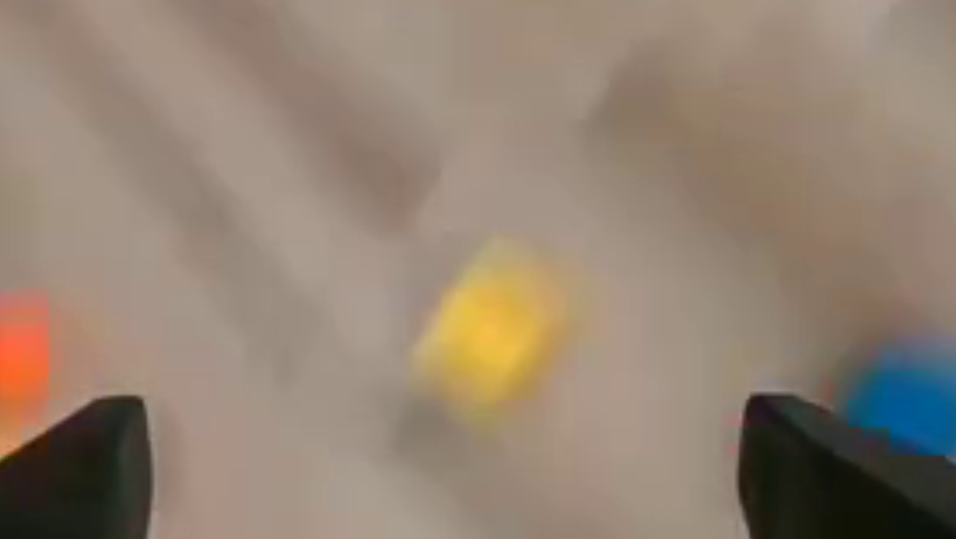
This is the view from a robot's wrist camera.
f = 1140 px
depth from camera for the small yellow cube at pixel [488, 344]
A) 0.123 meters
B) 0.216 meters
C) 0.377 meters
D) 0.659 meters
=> C) 0.377 meters
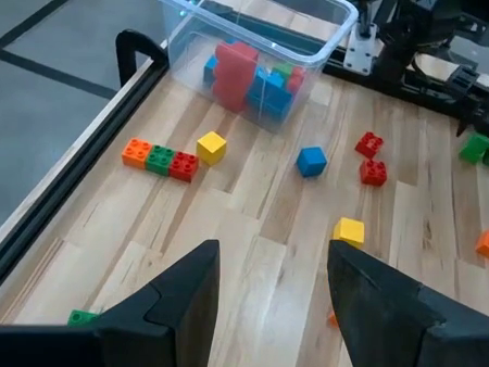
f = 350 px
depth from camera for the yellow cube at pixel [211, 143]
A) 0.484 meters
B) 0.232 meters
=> A) 0.484 meters
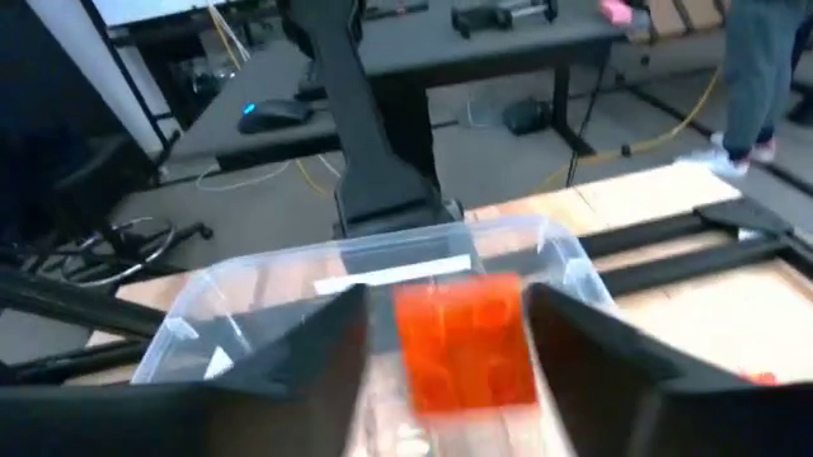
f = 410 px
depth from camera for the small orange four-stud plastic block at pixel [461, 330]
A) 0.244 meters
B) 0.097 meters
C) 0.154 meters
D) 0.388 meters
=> B) 0.097 meters
